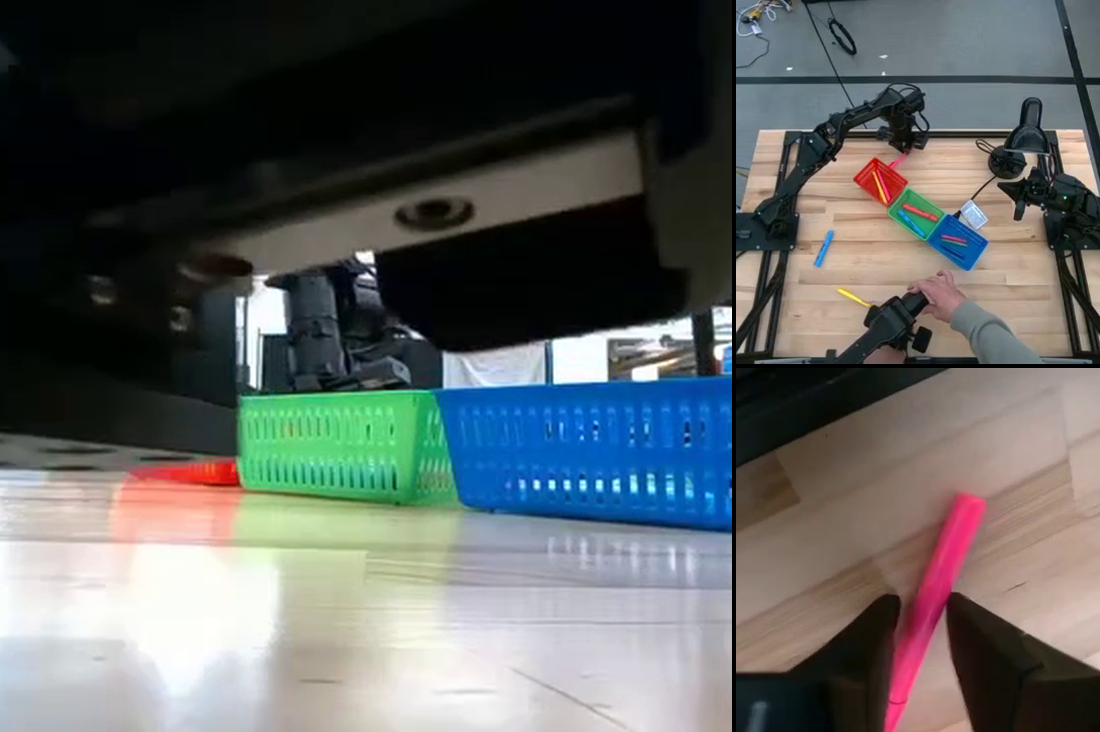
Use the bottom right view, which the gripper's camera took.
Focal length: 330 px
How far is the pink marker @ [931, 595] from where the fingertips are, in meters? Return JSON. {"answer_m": 0.02}
